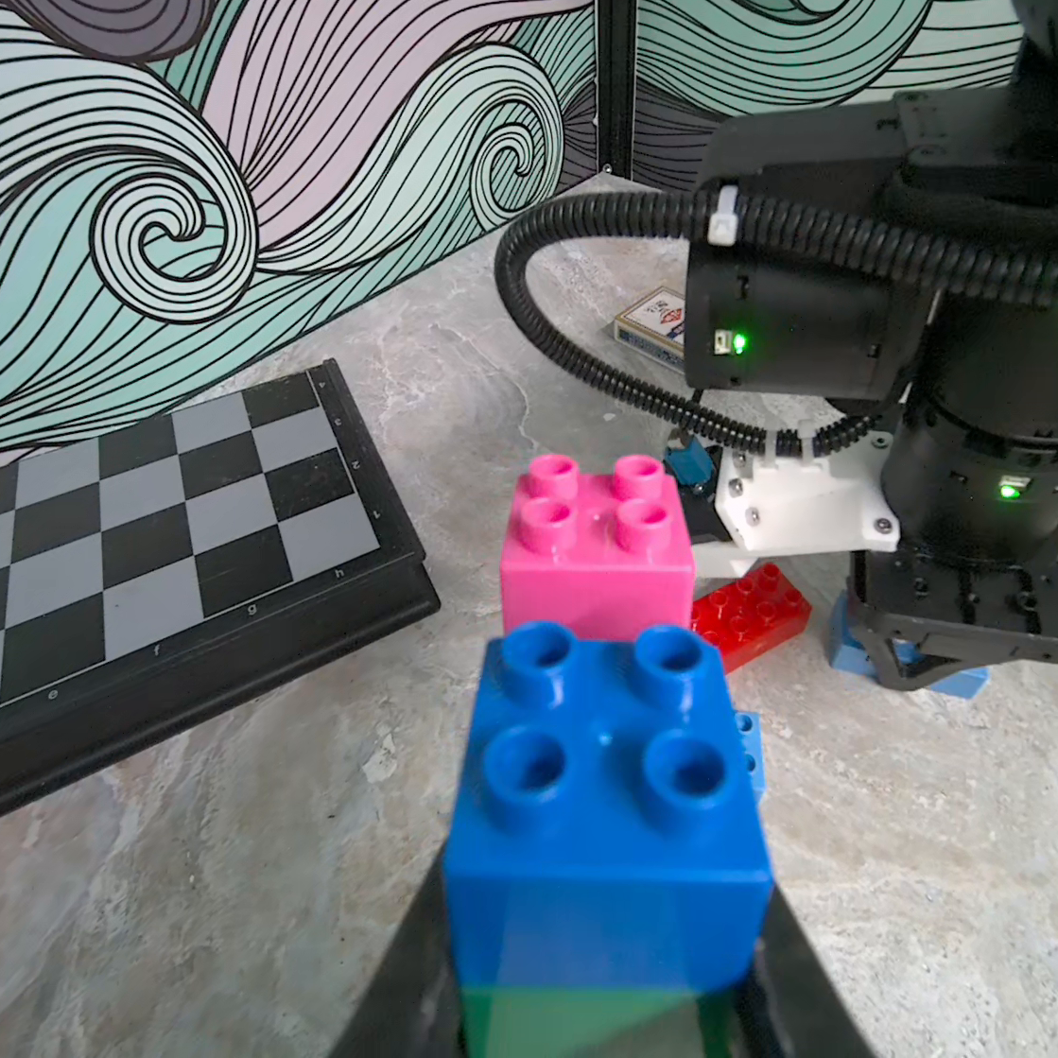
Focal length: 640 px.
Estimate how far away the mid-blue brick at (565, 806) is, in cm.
6.6
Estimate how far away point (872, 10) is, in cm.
54.4
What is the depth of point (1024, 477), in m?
0.19
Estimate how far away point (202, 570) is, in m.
0.30
